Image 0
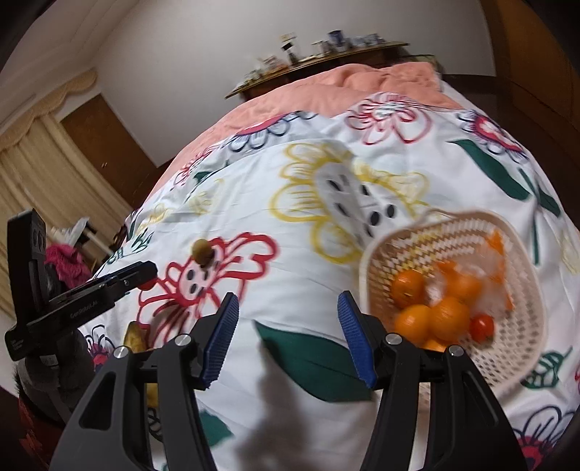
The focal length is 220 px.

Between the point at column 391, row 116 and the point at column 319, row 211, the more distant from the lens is the point at column 391, row 116.
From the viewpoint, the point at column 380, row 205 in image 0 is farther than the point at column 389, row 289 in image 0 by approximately 81 mm.
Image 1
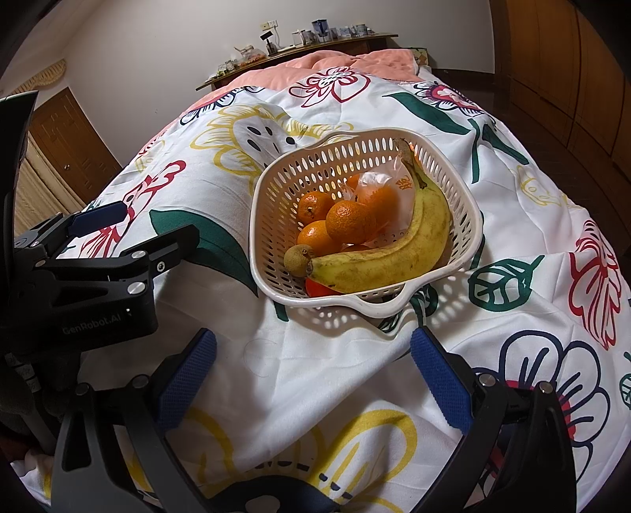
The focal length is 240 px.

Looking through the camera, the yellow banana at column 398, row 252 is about 156 mm away.
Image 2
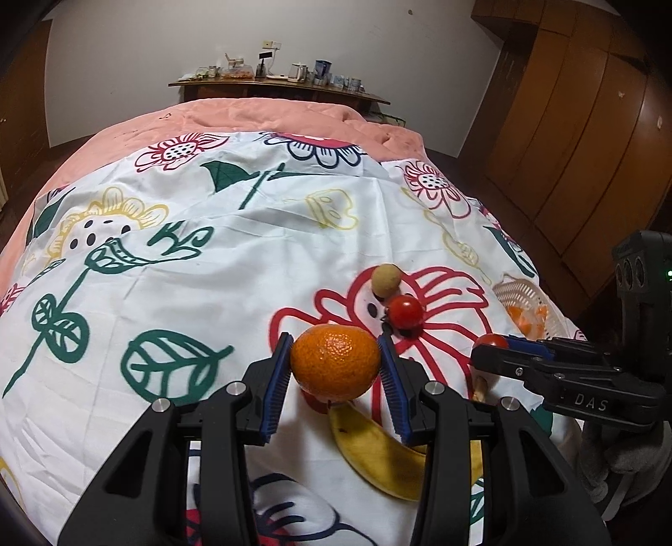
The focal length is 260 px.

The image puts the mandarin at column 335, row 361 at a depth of 98 mm.
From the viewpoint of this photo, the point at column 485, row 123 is 2422 mm away.
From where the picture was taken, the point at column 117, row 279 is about 123 mm away.
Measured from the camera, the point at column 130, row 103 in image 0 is 2461 mm away.
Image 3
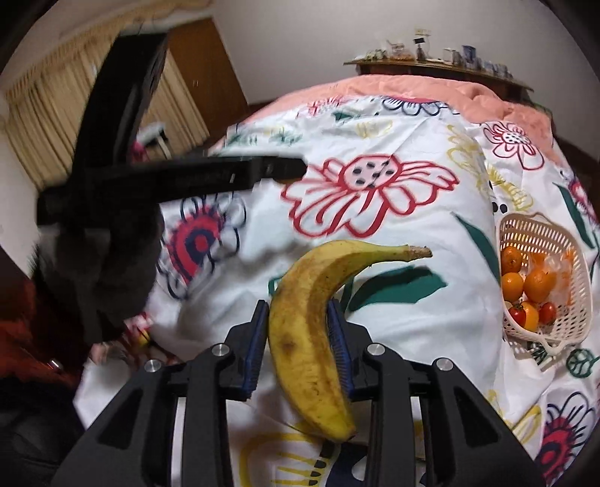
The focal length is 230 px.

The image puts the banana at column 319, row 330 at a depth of 104 mm.
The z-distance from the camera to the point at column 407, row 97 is 424 mm.
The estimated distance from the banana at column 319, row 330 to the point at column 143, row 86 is 150 mm.
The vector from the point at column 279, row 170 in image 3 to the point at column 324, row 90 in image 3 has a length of 1243 mm.
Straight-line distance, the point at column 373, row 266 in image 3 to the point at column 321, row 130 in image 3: 289 mm.
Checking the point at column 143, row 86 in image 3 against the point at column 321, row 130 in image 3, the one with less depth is the point at column 143, row 86 in image 3.
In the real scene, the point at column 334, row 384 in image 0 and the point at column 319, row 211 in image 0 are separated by 152 mm, point to point.
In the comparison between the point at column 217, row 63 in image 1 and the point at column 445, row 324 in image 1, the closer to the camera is the point at column 445, row 324 in image 1.
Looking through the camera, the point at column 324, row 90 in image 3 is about 1069 mm away.
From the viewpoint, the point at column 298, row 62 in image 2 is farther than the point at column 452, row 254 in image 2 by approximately 1653 mm.
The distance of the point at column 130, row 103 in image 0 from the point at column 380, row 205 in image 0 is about 4095 mm.
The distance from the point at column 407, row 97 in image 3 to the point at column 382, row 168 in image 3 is 345 mm.
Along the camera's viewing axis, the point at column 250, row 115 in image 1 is 291 mm out.
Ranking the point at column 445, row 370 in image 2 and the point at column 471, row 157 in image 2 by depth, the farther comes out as the point at column 471, row 157 in image 2.
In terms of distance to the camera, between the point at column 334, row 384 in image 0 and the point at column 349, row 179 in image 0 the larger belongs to the point at column 349, row 179 in image 0.
